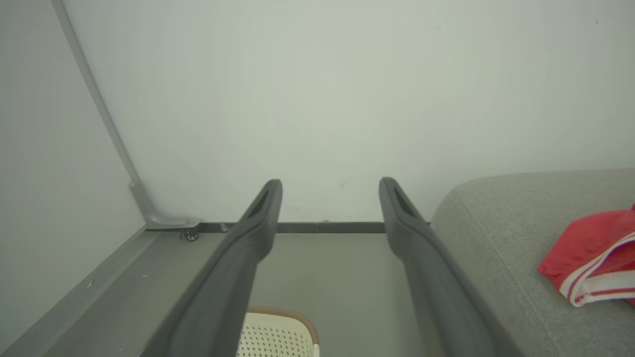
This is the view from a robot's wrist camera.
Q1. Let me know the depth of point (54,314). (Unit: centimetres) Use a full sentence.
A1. Seen from the camera, point (54,314) lies at a depth of 64.0 centimetres.

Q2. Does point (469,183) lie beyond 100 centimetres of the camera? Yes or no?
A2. No

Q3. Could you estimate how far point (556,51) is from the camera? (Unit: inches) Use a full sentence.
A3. Measured from the camera, point (556,51) is 20.5 inches away.

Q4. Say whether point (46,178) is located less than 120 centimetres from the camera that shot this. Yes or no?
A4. Yes

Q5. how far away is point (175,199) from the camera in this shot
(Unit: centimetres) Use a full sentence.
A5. Relative to the camera, point (175,199) sits at a depth of 95.3 centimetres.

